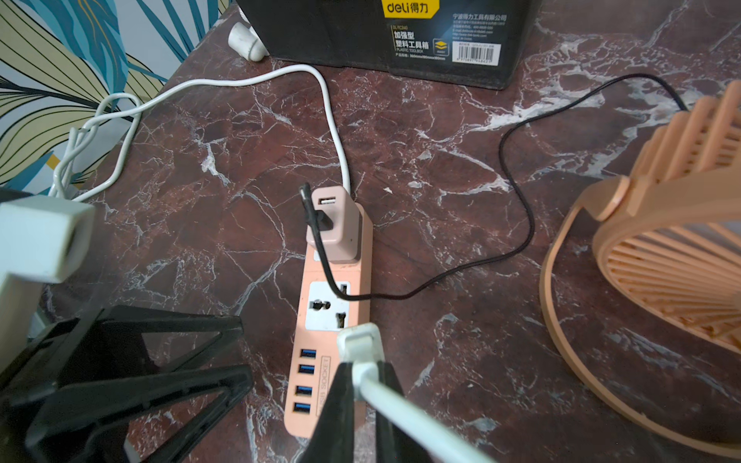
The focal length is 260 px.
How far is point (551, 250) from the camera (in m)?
0.186
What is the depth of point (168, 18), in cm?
47.8
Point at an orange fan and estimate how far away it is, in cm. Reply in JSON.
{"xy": [667, 238], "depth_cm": 10.6}
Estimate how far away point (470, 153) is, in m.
0.245
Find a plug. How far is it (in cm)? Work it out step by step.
Position in the image: (330, 198)
Endpoints: (330, 186), (350, 262)
Apparent size = sqrt((350 - 330)^2 + (262 - 186)^2) = 79 px
True size ≈ 5.2 cm
Depth = focal length * true size / apparent size = 260 * 5.2 / 79 = 17.1 cm
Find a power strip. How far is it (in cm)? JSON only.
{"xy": [328, 314], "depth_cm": 19.4}
